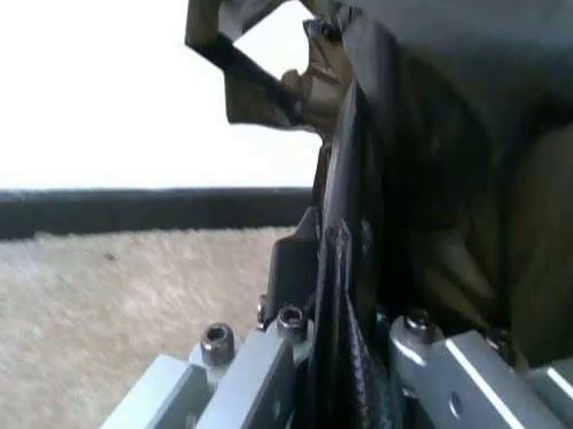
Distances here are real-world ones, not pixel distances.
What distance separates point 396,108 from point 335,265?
0.175 feet

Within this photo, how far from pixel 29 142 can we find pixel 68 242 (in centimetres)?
9.7

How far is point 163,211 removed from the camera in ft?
1.548

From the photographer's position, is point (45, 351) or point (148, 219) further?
point (148, 219)

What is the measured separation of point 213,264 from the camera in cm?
47.7

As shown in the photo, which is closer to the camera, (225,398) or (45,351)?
(225,398)

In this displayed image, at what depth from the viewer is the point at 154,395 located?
0.076 meters

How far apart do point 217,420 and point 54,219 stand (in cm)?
45.0

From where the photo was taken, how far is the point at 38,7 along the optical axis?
1.092 feet

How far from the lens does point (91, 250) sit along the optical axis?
1.465ft

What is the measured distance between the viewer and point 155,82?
1.284 ft

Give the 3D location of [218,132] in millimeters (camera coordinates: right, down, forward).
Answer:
(-79, -72, 441)

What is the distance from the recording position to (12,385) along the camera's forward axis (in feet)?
1.138

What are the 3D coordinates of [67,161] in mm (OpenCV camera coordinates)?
(-239, -43, 412)

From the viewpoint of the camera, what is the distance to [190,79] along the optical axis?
40.0 centimetres

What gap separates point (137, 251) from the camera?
0.462 meters

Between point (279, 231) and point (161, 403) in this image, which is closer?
point (161, 403)

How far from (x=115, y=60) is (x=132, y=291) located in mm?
190

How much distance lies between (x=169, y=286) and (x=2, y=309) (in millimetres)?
163

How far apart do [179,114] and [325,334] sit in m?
0.359

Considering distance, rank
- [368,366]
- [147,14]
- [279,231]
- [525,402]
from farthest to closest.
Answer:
[279,231]
[147,14]
[368,366]
[525,402]

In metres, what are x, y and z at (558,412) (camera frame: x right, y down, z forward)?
(0.057, 0.031, 0.073)

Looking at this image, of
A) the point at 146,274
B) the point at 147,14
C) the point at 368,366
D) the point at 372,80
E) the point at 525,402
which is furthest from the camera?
the point at 146,274
